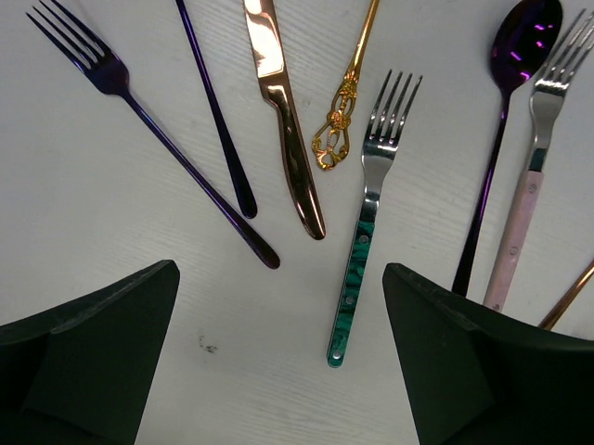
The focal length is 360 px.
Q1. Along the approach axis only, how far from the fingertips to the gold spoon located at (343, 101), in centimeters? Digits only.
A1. 13.5

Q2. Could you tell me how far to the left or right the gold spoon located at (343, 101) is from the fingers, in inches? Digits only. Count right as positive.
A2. 1.5

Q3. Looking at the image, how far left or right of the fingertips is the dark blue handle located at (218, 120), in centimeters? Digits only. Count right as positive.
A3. -4.4

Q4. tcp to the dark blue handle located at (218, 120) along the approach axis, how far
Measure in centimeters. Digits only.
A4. 12.3

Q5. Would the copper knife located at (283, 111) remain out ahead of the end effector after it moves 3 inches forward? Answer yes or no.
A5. yes

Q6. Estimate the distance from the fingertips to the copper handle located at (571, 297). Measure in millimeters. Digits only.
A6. 262

